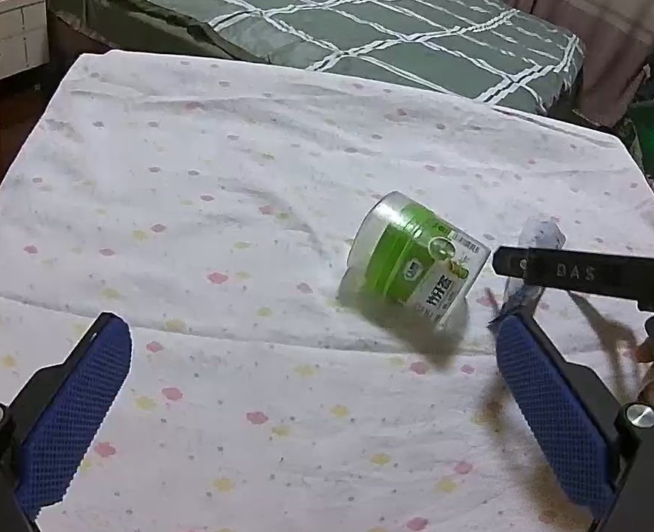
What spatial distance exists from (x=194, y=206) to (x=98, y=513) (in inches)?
7.87

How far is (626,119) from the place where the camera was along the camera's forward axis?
2.374 meters

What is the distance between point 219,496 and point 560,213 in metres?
0.357

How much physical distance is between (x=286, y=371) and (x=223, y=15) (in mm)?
1122

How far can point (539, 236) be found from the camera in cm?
27.9

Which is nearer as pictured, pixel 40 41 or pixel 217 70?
pixel 217 70

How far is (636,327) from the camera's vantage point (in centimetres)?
29.2

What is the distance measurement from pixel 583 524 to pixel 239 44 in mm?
1089

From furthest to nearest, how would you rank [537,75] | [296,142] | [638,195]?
[537,75] → [638,195] → [296,142]

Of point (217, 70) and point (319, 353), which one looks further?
point (217, 70)

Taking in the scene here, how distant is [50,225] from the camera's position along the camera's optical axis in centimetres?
25.1

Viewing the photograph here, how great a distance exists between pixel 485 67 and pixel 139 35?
0.994m

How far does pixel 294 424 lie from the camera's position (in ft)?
0.678

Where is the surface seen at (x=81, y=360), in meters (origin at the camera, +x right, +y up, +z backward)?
(-0.053, -0.023, -0.089)

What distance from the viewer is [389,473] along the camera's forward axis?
0.647 ft

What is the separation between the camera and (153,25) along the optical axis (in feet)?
3.546

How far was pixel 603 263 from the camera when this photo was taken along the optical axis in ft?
0.611

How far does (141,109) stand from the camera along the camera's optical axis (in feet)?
1.150

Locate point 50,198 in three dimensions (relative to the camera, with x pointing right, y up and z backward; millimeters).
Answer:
(-186, 40, -265)

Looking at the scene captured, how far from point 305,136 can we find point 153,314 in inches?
8.21

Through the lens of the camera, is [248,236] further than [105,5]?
No

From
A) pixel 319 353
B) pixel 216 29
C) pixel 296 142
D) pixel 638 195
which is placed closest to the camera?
pixel 319 353

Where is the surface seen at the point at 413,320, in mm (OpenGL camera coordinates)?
(50, -33, -262)
